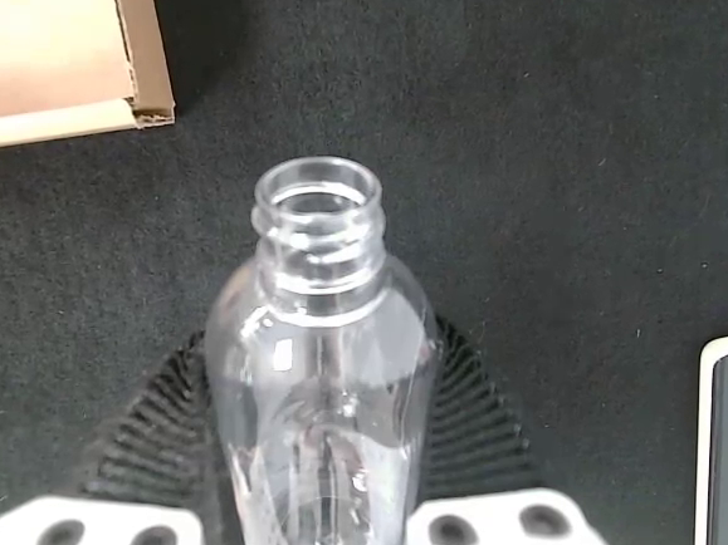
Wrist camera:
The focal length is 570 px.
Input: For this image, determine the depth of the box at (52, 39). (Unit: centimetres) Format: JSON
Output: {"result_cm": 18.3}
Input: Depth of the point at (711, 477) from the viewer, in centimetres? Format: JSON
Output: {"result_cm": 25.7}
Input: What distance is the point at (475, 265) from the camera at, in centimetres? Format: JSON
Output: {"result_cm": 22.2}
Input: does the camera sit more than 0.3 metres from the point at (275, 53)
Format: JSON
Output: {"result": false}
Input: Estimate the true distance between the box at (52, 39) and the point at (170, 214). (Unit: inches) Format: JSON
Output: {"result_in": 2.7}
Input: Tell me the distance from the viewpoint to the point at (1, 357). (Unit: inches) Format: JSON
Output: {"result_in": 8.5}
